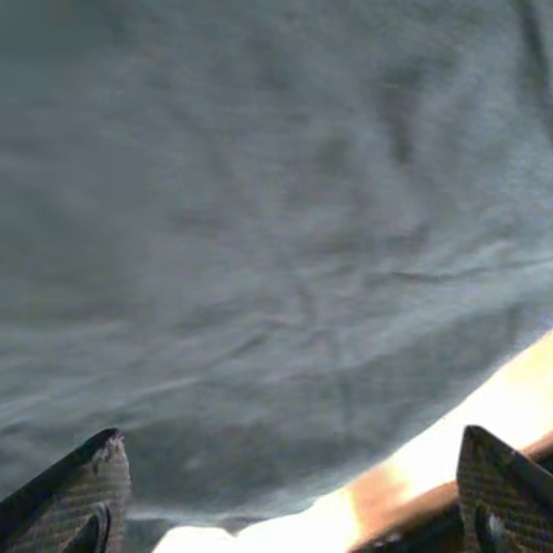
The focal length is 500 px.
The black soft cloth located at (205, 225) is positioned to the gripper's left.
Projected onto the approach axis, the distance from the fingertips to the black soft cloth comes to 6 cm.
